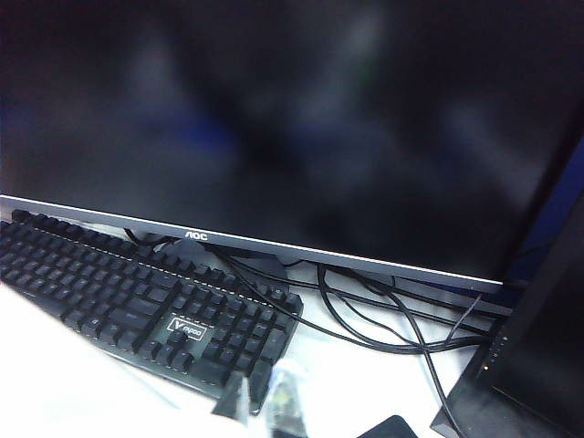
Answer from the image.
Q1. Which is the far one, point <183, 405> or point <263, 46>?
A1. point <183, 405>

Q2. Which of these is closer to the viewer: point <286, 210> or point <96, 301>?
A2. point <286, 210>

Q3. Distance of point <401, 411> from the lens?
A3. 45.0 centimetres

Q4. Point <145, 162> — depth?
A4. 39.5 centimetres

